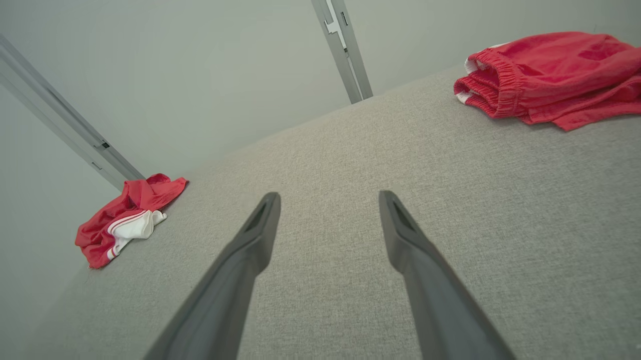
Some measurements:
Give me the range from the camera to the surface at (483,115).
Roughly 28.8 cm
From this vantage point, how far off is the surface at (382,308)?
Roughly 19.0 cm
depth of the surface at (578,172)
Roughly 19.2 cm
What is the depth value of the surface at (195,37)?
Roughly 72.2 cm
